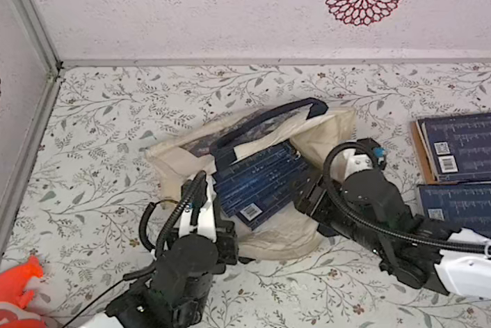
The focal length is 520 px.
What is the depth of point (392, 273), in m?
0.64
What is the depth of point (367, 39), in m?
1.25
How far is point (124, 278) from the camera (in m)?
0.69
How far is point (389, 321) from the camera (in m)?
0.86
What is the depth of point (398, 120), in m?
1.13
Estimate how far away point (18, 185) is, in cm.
106.7
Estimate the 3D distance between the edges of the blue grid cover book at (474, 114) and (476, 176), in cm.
13.4
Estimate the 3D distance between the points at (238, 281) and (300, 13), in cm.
60.5
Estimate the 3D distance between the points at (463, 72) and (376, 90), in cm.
22.0
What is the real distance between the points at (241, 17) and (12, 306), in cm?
72.0
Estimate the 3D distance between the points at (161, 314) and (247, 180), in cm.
35.7
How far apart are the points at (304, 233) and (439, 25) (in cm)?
61.2
